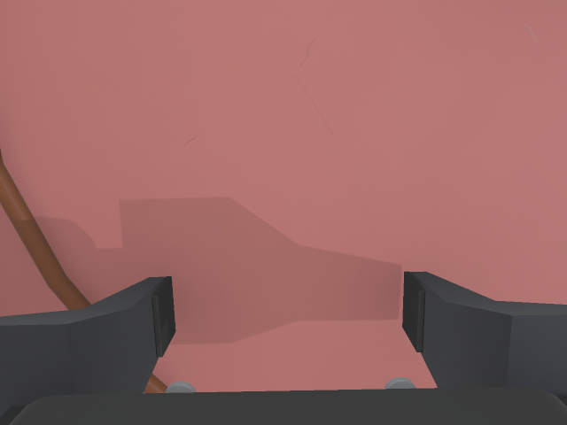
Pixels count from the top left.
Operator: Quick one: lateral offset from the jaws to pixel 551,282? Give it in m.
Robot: That's 0.081 m right.
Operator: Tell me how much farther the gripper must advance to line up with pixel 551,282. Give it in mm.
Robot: 5 mm ahead.
